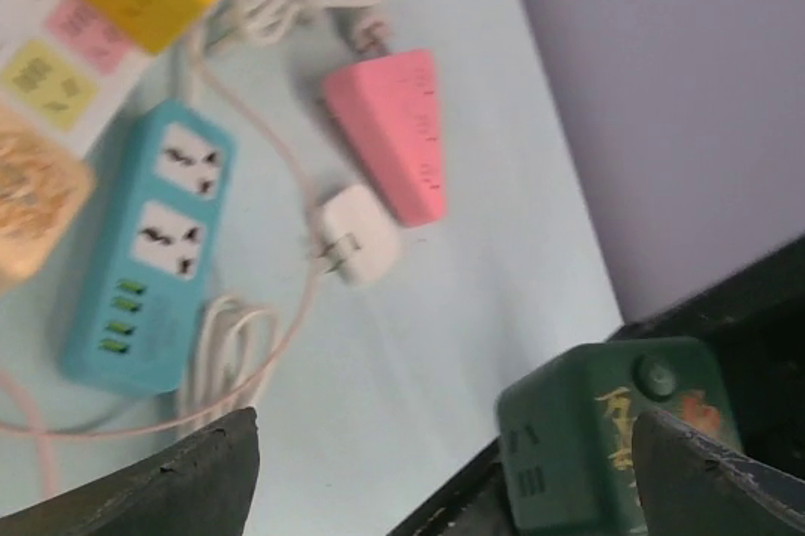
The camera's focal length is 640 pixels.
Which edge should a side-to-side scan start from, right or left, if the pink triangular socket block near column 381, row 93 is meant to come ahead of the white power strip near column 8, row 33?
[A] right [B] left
A
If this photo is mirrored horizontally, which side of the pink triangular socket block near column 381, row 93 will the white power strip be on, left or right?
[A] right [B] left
A
